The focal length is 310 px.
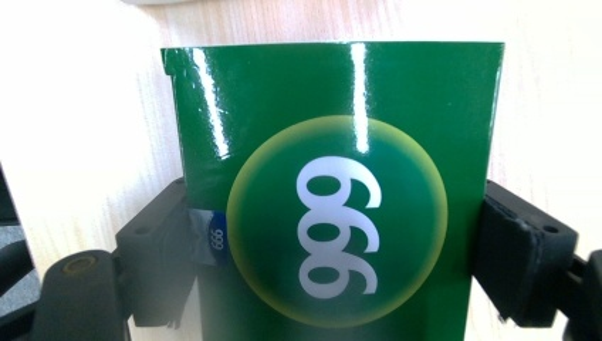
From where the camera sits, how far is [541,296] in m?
0.067

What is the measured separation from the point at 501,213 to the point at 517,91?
0.132 m

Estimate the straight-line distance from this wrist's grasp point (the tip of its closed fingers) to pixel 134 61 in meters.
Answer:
0.132

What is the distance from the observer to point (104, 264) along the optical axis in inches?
2.50

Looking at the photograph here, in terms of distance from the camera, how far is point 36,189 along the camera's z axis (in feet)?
0.596

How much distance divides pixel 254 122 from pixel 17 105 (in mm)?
182

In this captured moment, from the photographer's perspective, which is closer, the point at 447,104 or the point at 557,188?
the point at 447,104

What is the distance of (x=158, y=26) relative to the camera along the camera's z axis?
0.539 feet

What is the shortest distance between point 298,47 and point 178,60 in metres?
0.028

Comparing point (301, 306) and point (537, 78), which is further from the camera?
point (537, 78)

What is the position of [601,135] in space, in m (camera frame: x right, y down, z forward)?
(0.171, -0.020, 0.175)

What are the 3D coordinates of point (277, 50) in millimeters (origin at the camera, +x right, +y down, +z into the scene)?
(-5, -27, 68)

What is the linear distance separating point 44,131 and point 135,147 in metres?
0.052

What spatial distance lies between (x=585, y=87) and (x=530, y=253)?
163 mm

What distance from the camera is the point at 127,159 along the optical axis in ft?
0.586

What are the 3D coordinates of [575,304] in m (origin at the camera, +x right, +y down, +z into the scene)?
(0.056, 0.027, 0.063)

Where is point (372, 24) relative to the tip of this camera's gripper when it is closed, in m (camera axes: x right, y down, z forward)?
(0.030, -0.084, 0.051)

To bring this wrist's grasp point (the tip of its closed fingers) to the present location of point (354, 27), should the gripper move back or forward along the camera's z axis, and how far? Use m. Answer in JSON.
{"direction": "forward", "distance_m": 0.052}

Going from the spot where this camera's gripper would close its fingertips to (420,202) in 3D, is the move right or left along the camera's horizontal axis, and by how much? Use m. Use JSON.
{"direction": "right", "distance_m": 0.021}

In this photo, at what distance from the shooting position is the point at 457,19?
0.163 meters

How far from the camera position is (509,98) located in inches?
6.72

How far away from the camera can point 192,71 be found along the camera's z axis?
0.231 feet

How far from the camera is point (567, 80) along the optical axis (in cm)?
16.8

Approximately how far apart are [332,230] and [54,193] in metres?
0.187

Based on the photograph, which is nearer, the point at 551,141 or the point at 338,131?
the point at 338,131
